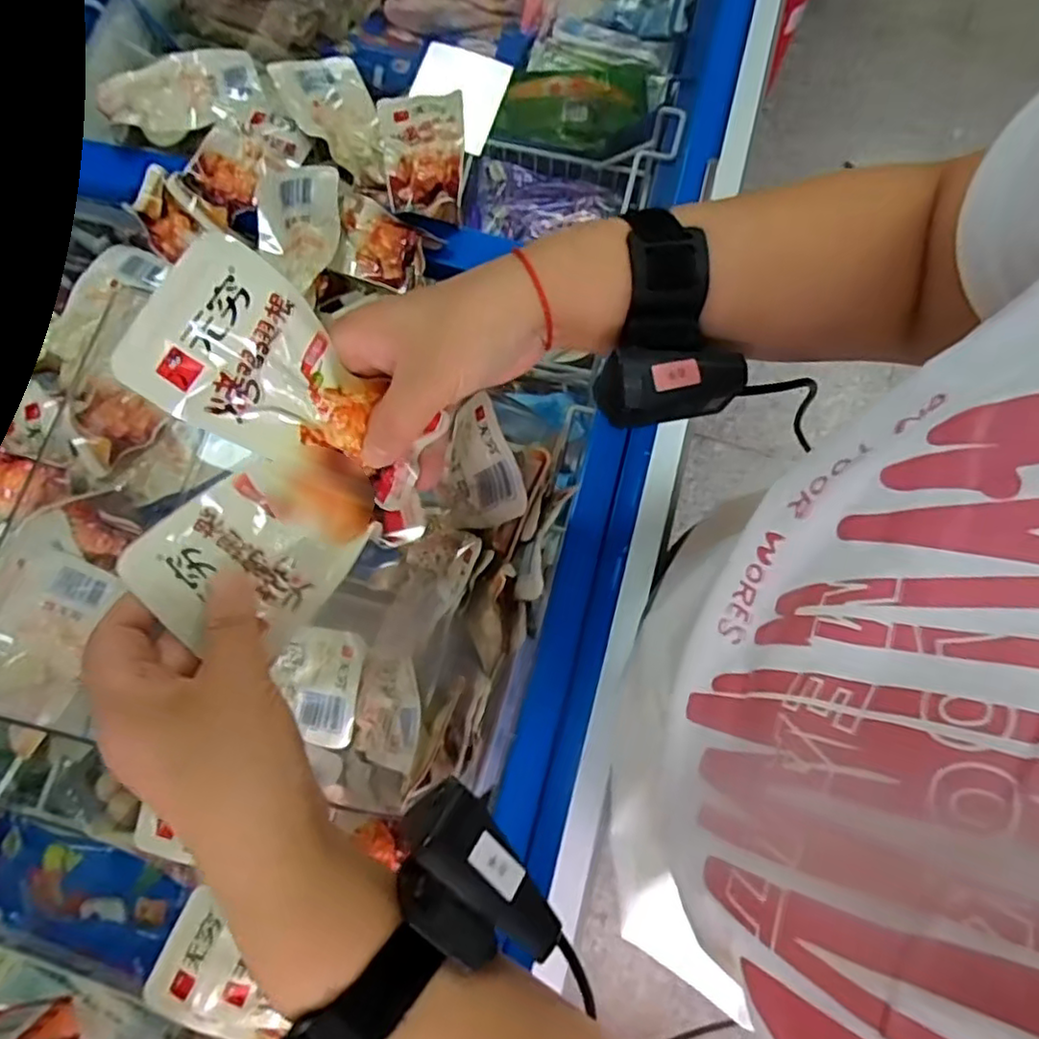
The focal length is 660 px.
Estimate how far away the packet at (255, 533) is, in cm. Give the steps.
Edge pixels: (165, 629), (347, 459)
Real size ≈ 11.7 cm
Apparent size = √((347 - 165)² + (629 - 459)²) = 249 px
Distance = focal length × real size / apparent size = 660 × 11.7 / 249 = 31.0 cm
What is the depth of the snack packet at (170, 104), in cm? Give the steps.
Edge pixels: (107, 121), (256, 63)
Real size ≈ 13.7 cm
Apparent size = √((256 - 107)² + (121 - 63)²) = 160 px
Distance = focal length × real size / apparent size = 660 × 13.7 / 160 = 56.5 cm
